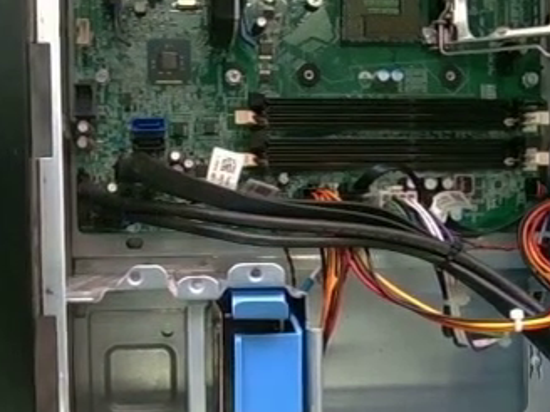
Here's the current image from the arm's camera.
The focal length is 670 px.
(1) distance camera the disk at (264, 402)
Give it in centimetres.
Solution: 19.8 centimeters
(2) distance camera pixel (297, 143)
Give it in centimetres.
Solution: 34.1 centimeters
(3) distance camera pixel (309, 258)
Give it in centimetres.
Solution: 30.6 centimeters
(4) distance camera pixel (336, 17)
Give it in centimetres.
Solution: 35.3 centimeters
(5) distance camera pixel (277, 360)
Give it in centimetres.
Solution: 20.0 centimeters
